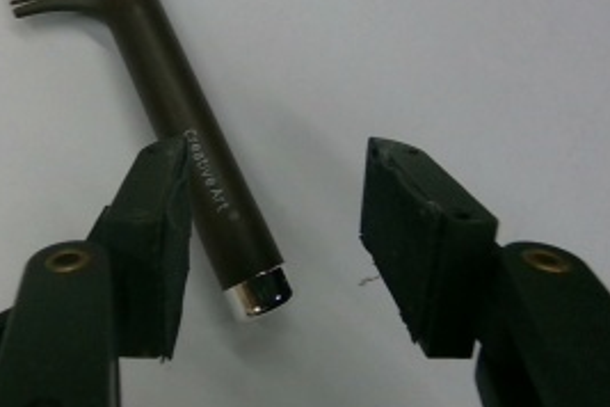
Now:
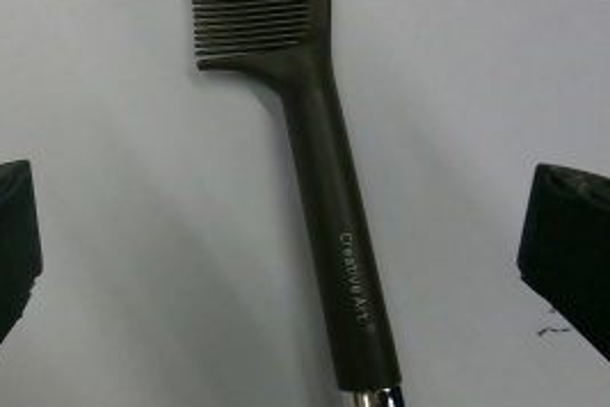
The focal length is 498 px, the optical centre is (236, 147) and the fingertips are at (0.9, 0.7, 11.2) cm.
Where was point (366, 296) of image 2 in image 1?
[223, 185]
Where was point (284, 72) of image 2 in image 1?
out of view
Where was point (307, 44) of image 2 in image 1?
out of view
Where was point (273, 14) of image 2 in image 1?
out of view
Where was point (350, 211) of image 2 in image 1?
[191, 108]
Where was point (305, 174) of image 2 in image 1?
[142, 89]
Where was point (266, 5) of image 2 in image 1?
out of view
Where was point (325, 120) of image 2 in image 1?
[148, 29]
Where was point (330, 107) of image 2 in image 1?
[153, 19]
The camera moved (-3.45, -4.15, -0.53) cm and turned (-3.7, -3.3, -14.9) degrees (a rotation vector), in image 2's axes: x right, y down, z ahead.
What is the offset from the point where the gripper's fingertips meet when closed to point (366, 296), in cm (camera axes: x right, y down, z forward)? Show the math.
Same point in image 1: (223, 185)
Lens distortion: small
Corrected for the turn = (223, 185) rotated by (3.7, 3.3, 14.9) degrees = (246, 152)
Disparity in y = 152 - 296 = -144 px
Pixels from centre = 152 - 147 = 5 px
Depth = (focal length * move down - pixels from centre * move ahead) / disparity = (498 * (-4.15) - 5 * (-0.53)) / (-144) = (-2066.7 - (-2.65)) / (-144) = -2064.05 / (-144) = 14.3 cm
Right of the camera = (x - centre x) * depth / focal length = (366 - 236) * 14.3 / 498 = 3.7 cm
Down from the camera = (y - centre y) * depth / focal length = (296 - 147) * 14.3 / 498 = 4.3 cm
From the fingertips = (right, down, depth) - fingertips = (3.7, 4.3, 14.3) - (0.9, 0.7, 11.2) = (2.8, 3.6, 3.1) cm
Would closing now pinch that exact spot? no
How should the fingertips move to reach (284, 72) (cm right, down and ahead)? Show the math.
Same point in image 1: out of view, so can't triangulate
Depth by eye ~ 16.1 cm
Right of the camera = (x - centre x) * depth / focal length = (284 - 236) * 16.1 / 498 = 1.6 cm
Down from the camera = (y - centre y) * depth / focal length = (72 - 147) * 16.1 / 498 = -2.4 cm
From the fingertips = (right, down, depth) - fingertips = (1.6, -2.4, 16.1) - (0.9, 0.7, 11.2) = (0.7, -3.1, 4.9) cm
Would closing now pinch that exact spot? no
